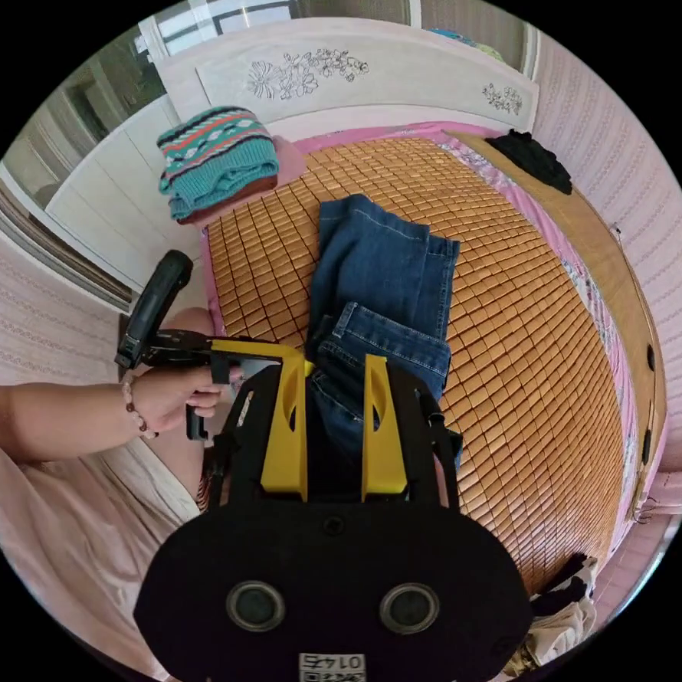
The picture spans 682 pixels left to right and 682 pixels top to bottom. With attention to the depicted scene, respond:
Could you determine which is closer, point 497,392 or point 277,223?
point 497,392

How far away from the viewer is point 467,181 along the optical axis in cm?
48.9

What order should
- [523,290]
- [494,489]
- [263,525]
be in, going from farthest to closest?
[523,290]
[494,489]
[263,525]

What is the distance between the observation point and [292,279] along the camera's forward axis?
398 millimetres

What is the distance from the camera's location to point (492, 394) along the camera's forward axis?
0.318 meters

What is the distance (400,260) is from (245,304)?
303 mm

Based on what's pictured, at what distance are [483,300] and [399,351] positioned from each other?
0.229 m

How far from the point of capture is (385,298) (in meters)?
0.355

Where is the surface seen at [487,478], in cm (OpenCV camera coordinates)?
(26.0, 23.3, 27.5)

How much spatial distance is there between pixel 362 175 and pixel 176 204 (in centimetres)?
47.3

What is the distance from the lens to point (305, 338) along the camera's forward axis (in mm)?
357

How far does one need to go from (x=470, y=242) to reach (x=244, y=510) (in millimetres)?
550

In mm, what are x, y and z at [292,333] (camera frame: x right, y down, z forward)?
(-84, -13, 364)

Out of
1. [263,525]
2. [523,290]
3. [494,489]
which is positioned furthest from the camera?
[523,290]

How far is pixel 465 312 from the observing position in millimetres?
360

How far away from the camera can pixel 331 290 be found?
1.196 feet

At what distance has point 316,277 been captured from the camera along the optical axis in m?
0.371

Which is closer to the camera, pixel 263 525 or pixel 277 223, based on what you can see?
pixel 263 525

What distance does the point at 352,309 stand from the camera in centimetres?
31.4

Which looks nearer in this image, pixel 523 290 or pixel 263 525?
pixel 263 525

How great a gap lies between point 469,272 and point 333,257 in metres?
0.275

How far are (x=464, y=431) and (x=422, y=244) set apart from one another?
0.355 m

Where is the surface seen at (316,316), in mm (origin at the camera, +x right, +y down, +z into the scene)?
(-40, -42, 354)
